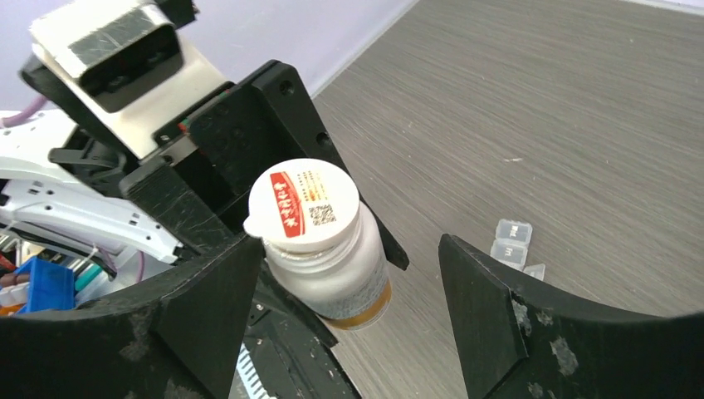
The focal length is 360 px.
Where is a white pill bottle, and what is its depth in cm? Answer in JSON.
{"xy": [311, 220], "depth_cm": 12.7}
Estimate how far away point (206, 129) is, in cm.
17.5
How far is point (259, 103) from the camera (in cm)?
18.8
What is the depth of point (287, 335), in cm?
53.2
